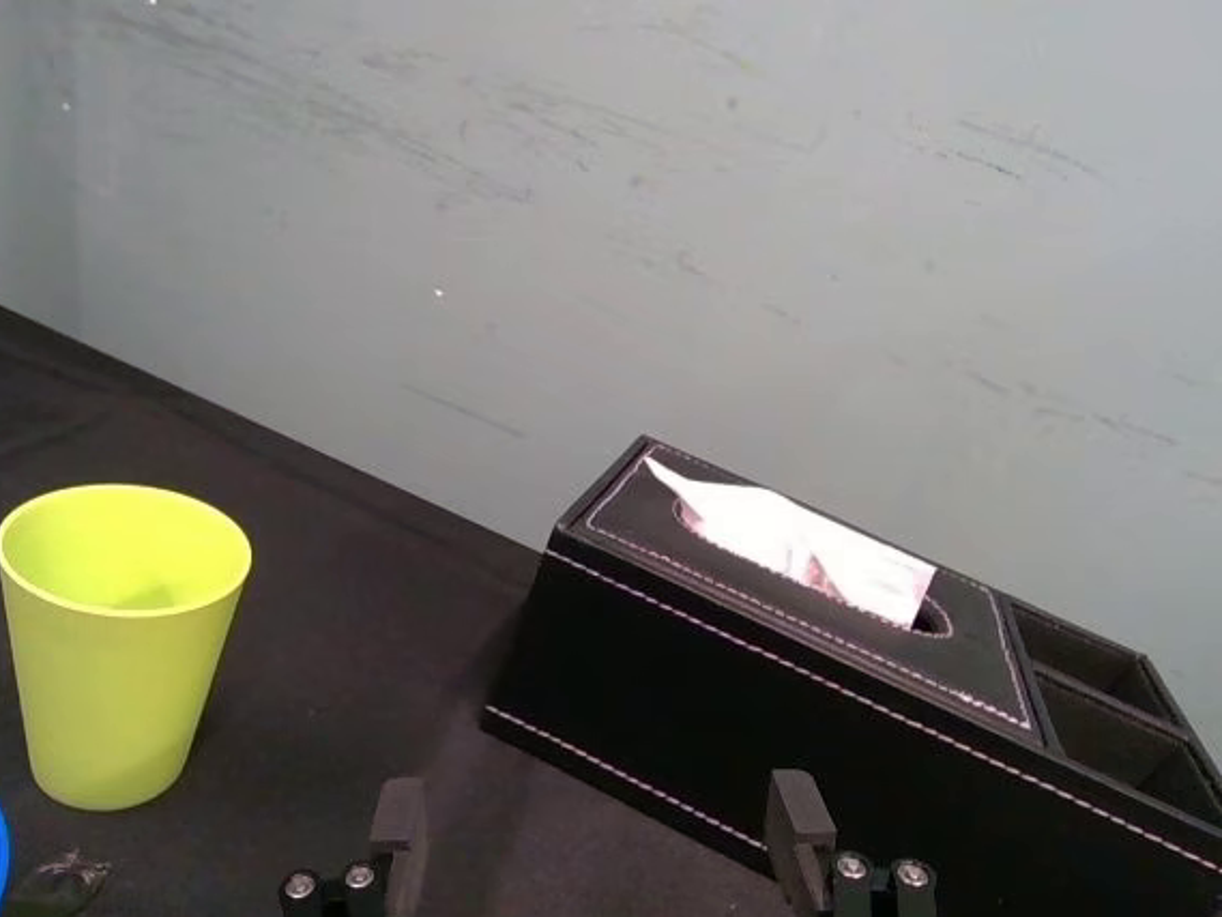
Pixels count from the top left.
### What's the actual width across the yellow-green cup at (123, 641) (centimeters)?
6 centimeters

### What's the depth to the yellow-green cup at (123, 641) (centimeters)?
21 centimeters

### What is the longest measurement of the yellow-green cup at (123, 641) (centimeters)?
10 centimeters

